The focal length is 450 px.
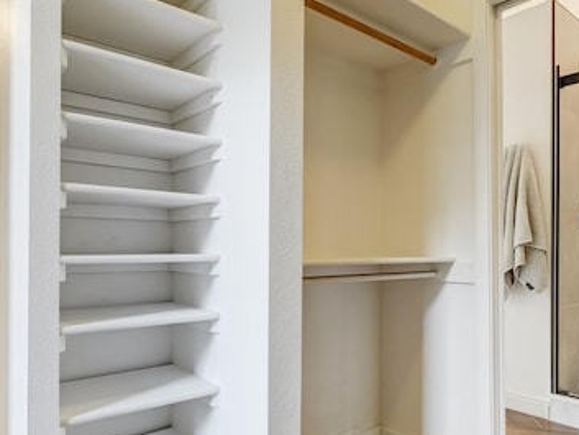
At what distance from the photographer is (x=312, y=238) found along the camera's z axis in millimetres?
2100

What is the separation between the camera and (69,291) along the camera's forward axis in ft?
4.46

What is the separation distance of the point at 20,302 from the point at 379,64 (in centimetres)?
199

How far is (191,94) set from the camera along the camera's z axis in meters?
1.46

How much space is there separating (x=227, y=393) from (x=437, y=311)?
1.27 m

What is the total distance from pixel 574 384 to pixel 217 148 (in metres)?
2.58

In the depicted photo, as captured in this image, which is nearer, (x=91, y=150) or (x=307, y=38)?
(x=91, y=150)

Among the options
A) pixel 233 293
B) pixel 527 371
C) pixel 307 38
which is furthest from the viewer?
pixel 527 371

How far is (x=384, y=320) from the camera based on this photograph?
95.1 inches

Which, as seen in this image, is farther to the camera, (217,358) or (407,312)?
(407,312)

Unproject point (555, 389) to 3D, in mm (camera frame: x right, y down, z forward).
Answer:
(1509, 1013, 2813)

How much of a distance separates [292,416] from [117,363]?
63 cm

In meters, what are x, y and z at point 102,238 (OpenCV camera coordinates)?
(-0.63, 0.07, 1.43)

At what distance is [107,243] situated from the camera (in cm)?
144

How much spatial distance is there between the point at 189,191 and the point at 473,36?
4.79 feet

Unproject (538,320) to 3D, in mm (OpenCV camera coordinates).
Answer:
(1430, 622, 2865)

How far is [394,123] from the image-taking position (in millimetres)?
2430

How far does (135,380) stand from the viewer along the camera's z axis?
138cm

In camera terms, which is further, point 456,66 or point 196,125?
point 456,66

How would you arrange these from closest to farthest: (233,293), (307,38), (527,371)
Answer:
(233,293)
(307,38)
(527,371)

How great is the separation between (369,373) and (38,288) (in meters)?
1.80

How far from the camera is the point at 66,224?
1.36m

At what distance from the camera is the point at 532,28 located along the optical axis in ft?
9.86
